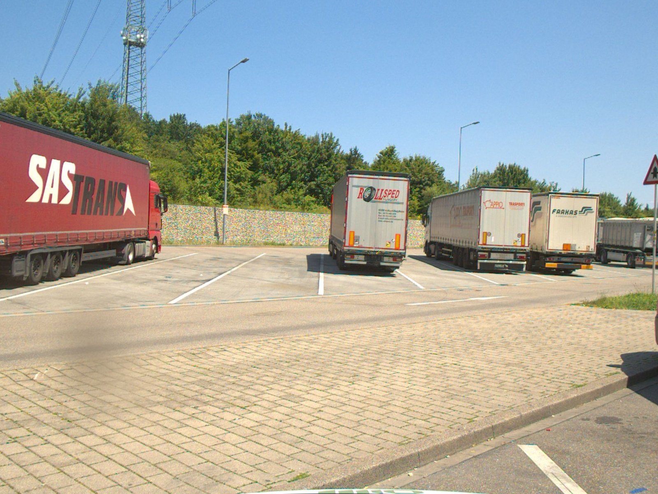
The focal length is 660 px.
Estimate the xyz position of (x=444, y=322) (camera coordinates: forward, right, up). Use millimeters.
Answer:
(11438, 1998, -1231)

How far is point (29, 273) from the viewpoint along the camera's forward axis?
1713 cm

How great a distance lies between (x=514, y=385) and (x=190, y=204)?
145 ft

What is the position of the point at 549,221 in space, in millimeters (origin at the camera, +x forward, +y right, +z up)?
(33012, 11010, 1205)

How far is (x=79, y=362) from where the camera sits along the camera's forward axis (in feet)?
23.1

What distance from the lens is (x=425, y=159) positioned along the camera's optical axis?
246ft

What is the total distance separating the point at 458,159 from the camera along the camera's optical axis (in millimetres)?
68827

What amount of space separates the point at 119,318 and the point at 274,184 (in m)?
44.2

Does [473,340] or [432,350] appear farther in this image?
[473,340]

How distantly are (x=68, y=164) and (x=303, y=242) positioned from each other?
35445 mm

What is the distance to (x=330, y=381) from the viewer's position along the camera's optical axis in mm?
6671

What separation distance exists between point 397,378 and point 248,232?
4406 centimetres

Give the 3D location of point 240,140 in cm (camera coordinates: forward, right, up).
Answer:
(5592, -742, 856)

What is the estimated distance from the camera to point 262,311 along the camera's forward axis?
46.2ft

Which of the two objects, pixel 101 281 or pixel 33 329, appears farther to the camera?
pixel 101 281

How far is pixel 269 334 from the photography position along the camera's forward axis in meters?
10.4

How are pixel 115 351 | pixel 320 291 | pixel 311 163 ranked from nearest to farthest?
pixel 115 351 < pixel 320 291 < pixel 311 163

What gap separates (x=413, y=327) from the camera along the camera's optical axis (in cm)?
1066

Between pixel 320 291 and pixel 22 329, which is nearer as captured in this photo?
pixel 22 329

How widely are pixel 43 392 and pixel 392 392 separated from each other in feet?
10.4

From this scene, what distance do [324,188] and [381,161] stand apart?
26.6 ft

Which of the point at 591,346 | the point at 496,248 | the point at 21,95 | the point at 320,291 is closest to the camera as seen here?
the point at 591,346

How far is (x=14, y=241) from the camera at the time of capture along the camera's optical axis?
16202 millimetres
